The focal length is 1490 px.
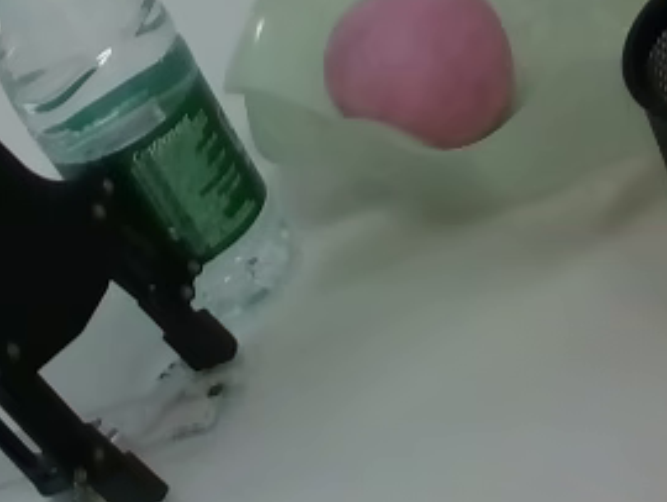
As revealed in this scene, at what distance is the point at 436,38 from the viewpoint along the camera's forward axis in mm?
504

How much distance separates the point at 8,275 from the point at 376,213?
162 mm

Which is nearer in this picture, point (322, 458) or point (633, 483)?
point (633, 483)

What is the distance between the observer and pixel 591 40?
1.801ft

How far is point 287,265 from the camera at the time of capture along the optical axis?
20.99 inches

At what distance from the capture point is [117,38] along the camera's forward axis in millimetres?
467

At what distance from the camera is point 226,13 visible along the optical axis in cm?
71.9

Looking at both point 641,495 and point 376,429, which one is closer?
point 641,495

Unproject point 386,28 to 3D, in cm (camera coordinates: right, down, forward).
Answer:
(1.8, -7.5, 51.0)

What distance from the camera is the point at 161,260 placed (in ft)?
1.551

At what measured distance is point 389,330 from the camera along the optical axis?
0.483 m

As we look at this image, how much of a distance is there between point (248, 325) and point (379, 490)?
0.350ft

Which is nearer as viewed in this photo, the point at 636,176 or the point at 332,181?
the point at 636,176

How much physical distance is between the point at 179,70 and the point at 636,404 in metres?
0.178

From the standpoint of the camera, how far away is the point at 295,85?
1.811ft

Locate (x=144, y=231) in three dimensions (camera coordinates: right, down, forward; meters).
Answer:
(-0.061, -0.006, 0.480)

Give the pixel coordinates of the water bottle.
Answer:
[107, 105]

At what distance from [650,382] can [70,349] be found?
0.230 metres
